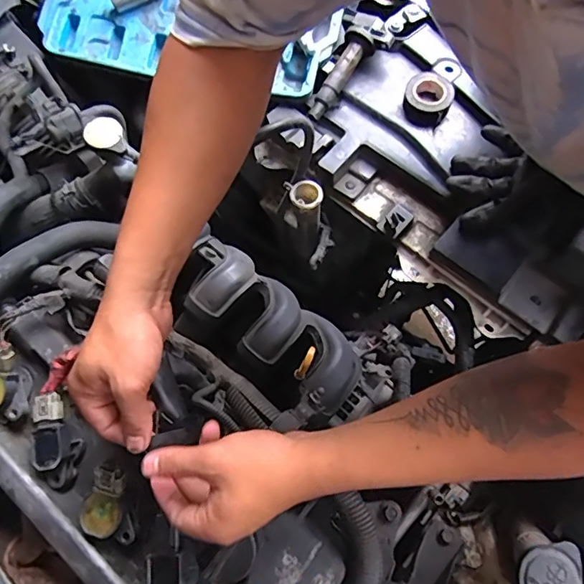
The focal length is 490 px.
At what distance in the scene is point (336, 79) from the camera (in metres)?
0.619

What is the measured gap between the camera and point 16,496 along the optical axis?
0.461 metres

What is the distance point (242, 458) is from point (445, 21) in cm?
35.3

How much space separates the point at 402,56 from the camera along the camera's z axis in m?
0.634

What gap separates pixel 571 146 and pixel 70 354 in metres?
0.462

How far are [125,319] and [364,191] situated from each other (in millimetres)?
371

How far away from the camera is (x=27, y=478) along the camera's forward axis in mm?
466

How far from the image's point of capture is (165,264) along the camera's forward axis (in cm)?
38.1

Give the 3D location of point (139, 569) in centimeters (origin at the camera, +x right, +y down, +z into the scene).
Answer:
(-14.2, 25.8, 45.3)

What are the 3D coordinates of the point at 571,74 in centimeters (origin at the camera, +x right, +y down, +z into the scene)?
(13.9, -10.8, 24.2)

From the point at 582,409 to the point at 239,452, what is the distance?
22.3 cm

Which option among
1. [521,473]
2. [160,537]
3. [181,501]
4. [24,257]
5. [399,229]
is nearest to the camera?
[521,473]

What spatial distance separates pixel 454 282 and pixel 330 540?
1.043 ft

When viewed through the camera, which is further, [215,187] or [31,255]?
[31,255]

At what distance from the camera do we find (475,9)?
0.308m

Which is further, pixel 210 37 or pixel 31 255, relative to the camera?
pixel 31 255

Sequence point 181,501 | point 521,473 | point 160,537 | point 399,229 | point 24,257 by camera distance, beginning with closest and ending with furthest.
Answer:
point 521,473 < point 181,501 < point 160,537 < point 24,257 < point 399,229

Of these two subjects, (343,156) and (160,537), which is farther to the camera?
(343,156)

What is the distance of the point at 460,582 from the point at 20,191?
0.663 meters

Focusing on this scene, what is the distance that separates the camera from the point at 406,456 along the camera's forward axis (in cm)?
32.9

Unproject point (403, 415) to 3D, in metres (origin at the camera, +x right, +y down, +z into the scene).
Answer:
(0.078, 0.087, 0.342)

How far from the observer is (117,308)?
359 millimetres

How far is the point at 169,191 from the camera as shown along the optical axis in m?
0.368
